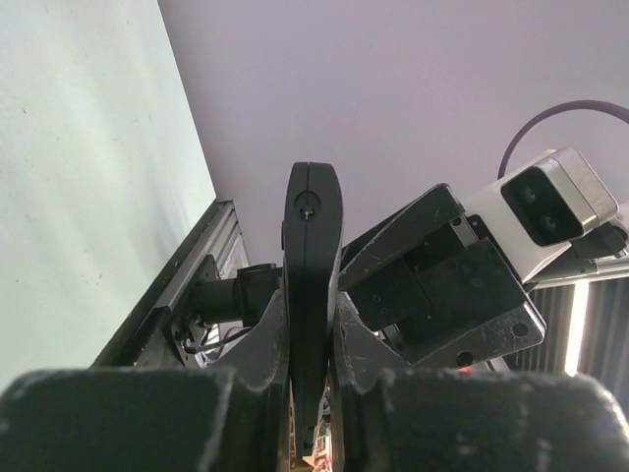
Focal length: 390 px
Depth of point x=106, y=282 from the viewer? A rough figure will do.
It's roughly 37 centimeters from the lens.
Please tell me the depth of point x=431, y=297 as seen from the camera. A rough figure will do.
About 23 centimeters.
please estimate depth for point x=468, y=113
A rough figure will do.
Close to 71 centimeters.
How far does the camera sit from point x=289, y=112? A rough figure will do.
That's 73 centimeters.
Give me the range from the camera to point x=446, y=153. A rough figure will do.
Depth: 75 centimeters.
How far off is point x=472, y=92 from whoever took this picture? A rough figure will do.
I'd estimate 70 centimeters.
What is the distance between the camera and point x=409, y=20? A rough figure will do.
Estimated at 65 centimeters.
